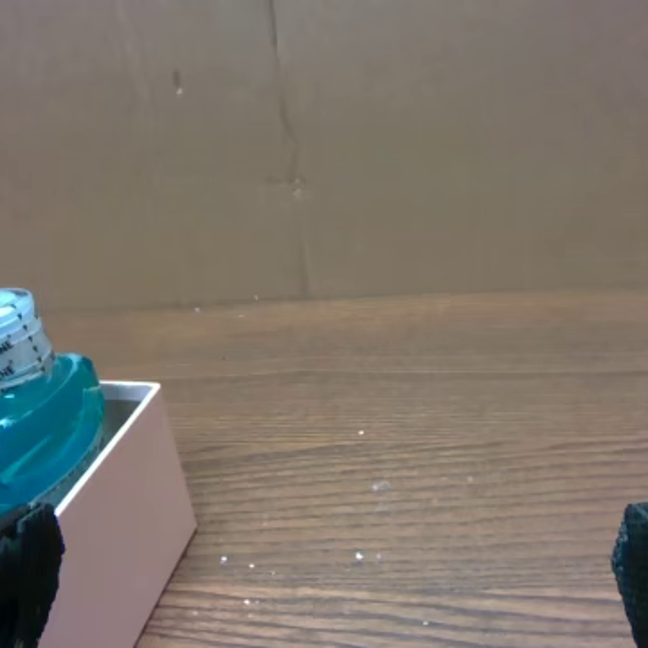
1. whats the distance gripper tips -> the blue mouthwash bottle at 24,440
19.0 centimeters
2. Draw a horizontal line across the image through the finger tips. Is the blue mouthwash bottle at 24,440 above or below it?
above
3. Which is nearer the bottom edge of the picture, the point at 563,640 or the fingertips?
the point at 563,640
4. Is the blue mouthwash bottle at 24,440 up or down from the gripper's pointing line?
down
